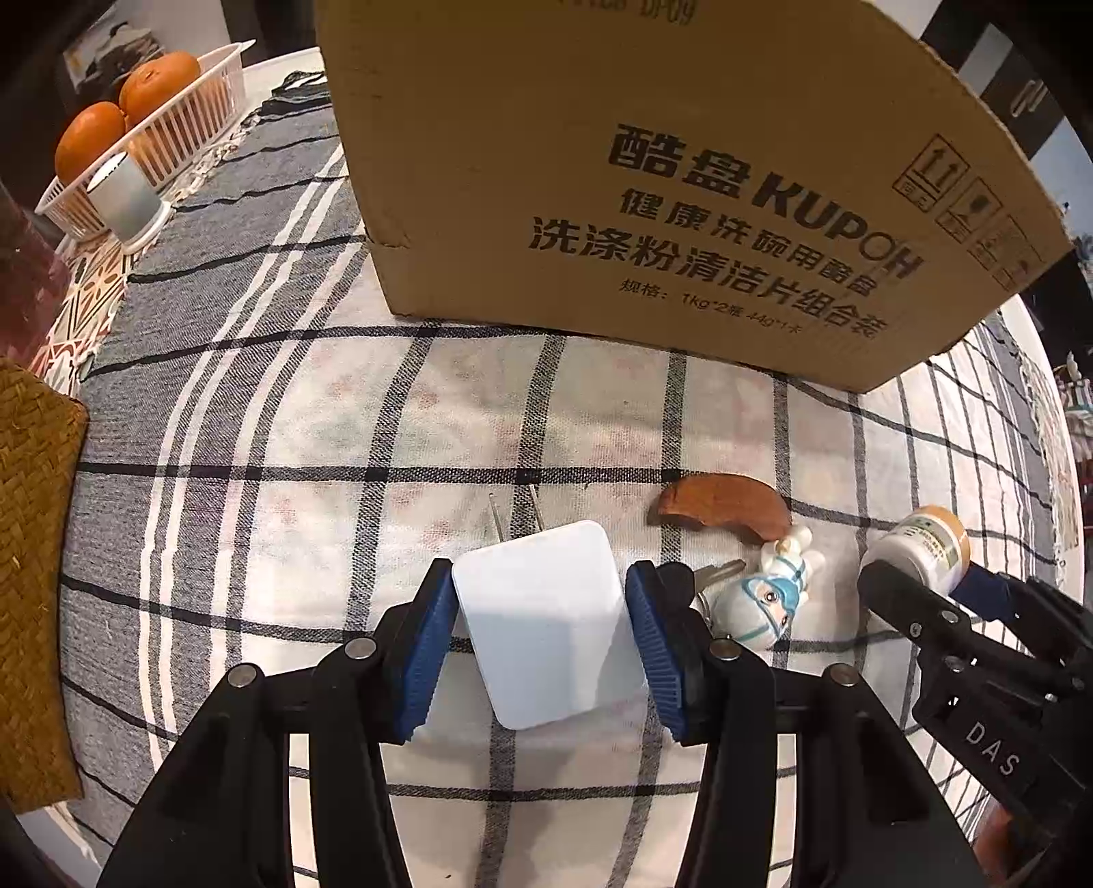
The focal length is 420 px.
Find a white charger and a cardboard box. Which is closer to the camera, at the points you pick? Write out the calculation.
White charger: at (550, 626), depth ≈ 10.7 cm
Cardboard box: at (649, 178), depth ≈ 8.2 cm
Comparison: 8.2 < 10.7
Answer: cardboard box
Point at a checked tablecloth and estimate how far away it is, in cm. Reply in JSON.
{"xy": [274, 424], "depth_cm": 13.9}
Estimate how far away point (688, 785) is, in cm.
11.8
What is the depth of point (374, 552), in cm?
13.2
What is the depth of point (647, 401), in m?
0.157
